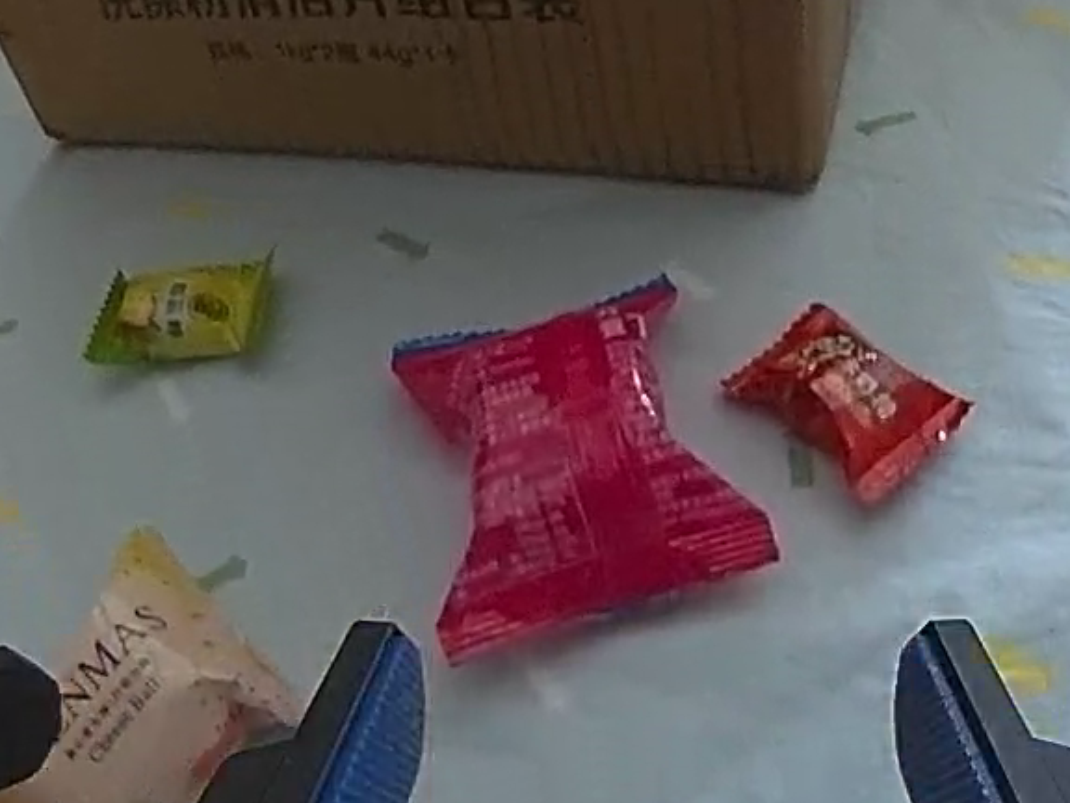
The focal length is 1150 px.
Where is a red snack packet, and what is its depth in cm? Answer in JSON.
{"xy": [597, 513], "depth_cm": 18.0}
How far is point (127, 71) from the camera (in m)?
0.278
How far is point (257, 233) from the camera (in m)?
0.271
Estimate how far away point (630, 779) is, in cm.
17.0
